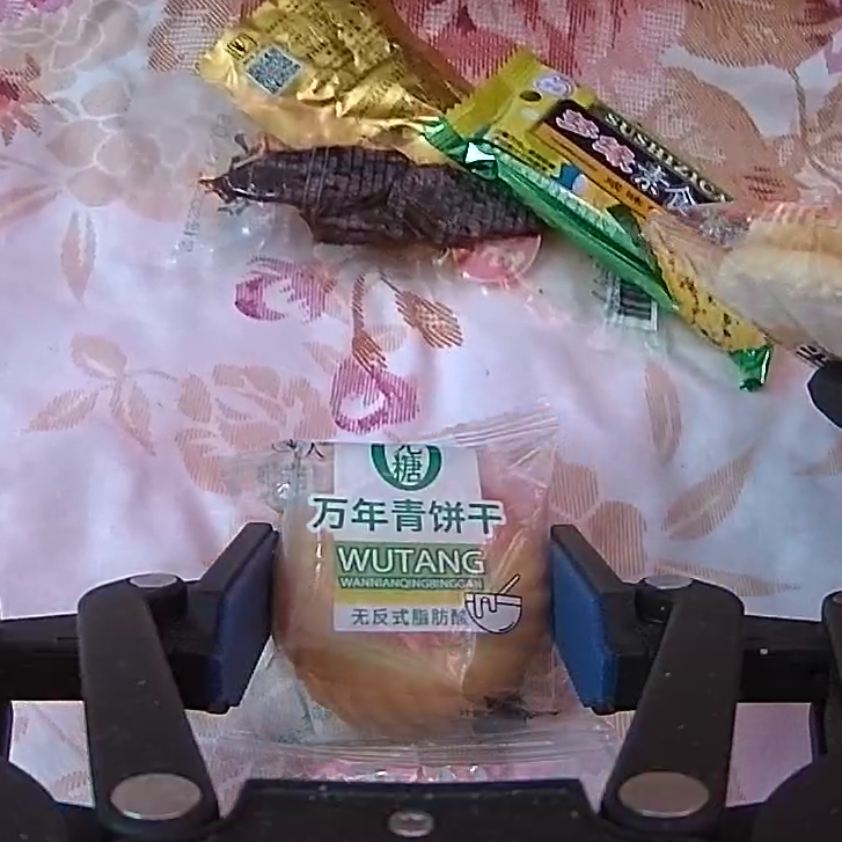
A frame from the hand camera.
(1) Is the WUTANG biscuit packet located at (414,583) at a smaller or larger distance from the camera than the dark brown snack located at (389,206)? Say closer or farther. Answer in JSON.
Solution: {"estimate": "closer"}
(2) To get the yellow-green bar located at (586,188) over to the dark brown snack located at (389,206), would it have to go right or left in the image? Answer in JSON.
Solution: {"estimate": "left"}
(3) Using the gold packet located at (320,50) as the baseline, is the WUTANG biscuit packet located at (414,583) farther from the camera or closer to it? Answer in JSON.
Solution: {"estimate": "closer"}
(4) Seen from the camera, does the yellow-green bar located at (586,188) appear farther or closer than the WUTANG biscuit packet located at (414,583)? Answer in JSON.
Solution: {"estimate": "farther"}
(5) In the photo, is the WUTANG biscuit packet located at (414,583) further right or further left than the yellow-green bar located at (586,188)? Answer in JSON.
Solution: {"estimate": "left"}
